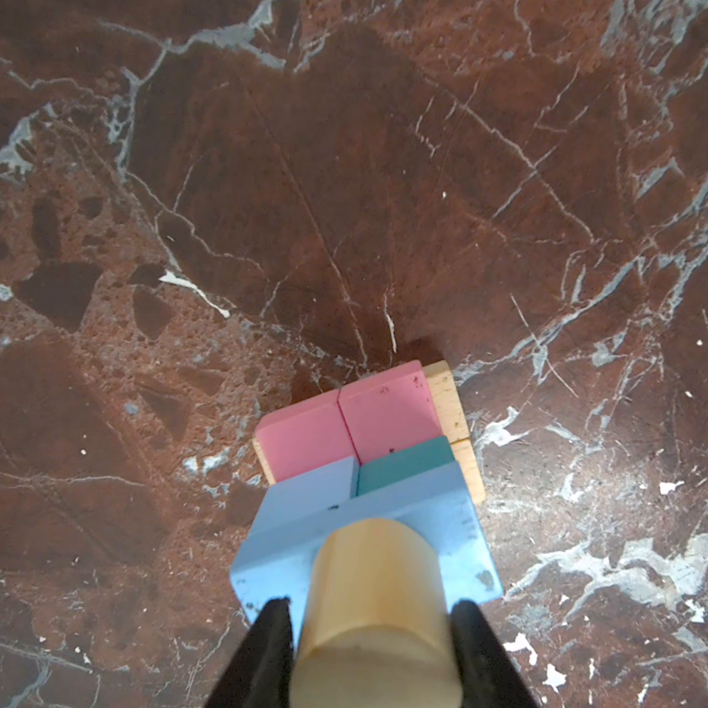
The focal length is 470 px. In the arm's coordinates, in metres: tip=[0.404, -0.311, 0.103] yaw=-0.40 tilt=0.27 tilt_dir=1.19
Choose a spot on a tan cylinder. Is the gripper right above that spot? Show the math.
Tan cylinder: at (374, 693)
Going straight down, the gripper lands at: (374, 634)
Offset right in the image: about 0.000 m
Offset up in the image: about 0.001 m
Image right, in the arm's axes = (cos(yaw), sin(yaw)) = (cos(-0.40), sin(-0.40)) = (0.921, -0.389)
Image up, in the arm's axes = (-sin(yaw), cos(yaw)) = (0.389, 0.921)
Move = offset right * image right + offset up * image up = 0.000 * (0.921, -0.389) + 0.001 * (0.389, 0.921) = (0.000, 0.001) m
Target = tip + move = (0.404, -0.311) + (0.000, 0.001) = (0.404, -0.310) m
Length of the move = sqrt(0.000^2 + 0.001^2) = 0.001 m
Lined up (within 0.02 m)? 0.001 < 0.02, so yes
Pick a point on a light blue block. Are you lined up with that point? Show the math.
Light blue block: at (429, 502)
Going straight down, the gripper lands at: (374, 634)
Offset right in the image: about 0.013 m
Offset up in the image: about 0.018 m
Image right, in the arm's axes = (cos(yaw), sin(yaw)) = (cos(-0.40), sin(-0.40)) = (0.921, -0.389)
Image up, in the arm's axes = (-sin(yaw), cos(yaw)) = (0.389, 0.921)
Move = offset right * image right + offset up * image up = 0.013 * (0.921, -0.389) + 0.018 * (0.389, 0.921) = (0.019, 0.012) m
Target = tip + move = (0.404, -0.311) + (0.019, 0.012) = (0.423, -0.299) m
Length of the move = sqrt(0.019^2 + 0.012^2) = 0.022 m
Lined up (within 0.02 m)? 0.022 >= 0.02, so no
